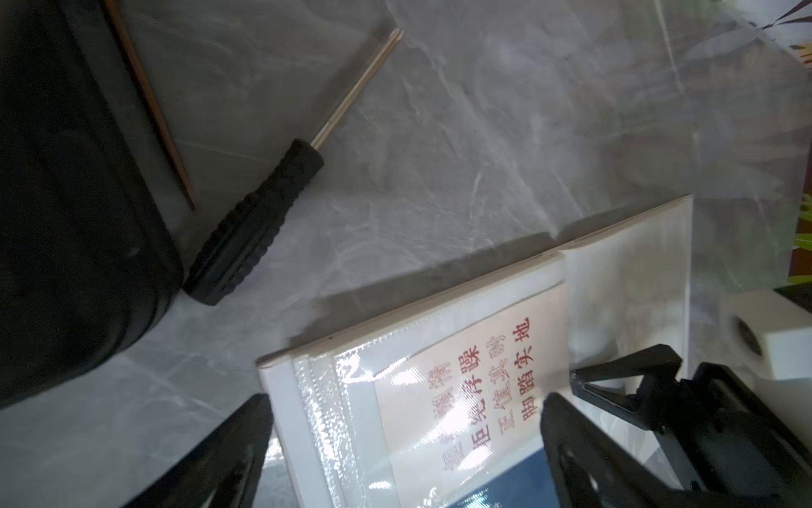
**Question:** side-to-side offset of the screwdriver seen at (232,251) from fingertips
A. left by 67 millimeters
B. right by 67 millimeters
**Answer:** A. left by 67 millimeters

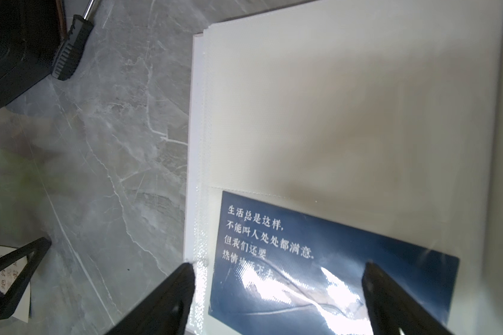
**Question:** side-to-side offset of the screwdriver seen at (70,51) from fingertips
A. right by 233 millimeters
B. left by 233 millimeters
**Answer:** B. left by 233 millimeters

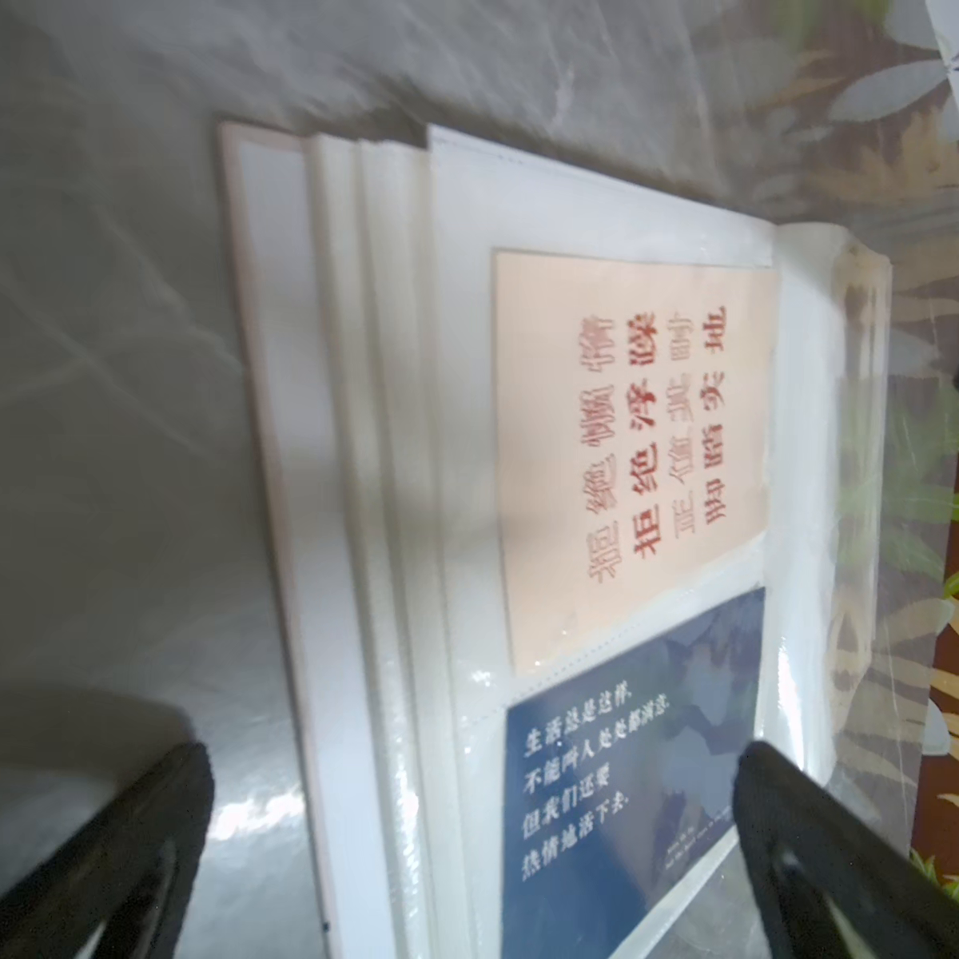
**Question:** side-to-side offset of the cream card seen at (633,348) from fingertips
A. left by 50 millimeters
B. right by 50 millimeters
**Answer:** B. right by 50 millimeters

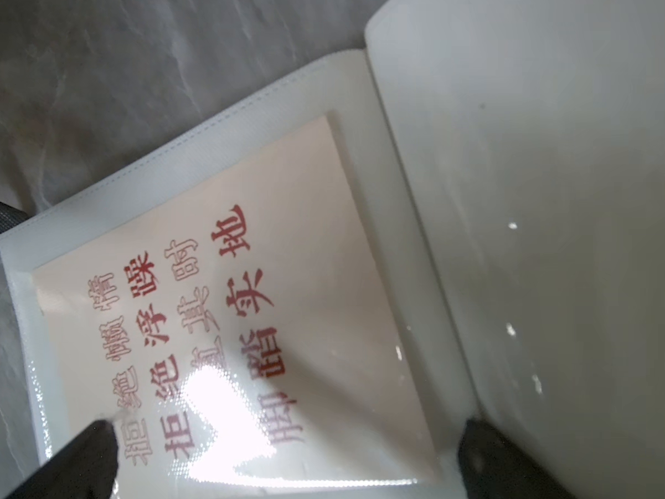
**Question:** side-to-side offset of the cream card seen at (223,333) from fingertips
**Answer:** left by 20 millimeters

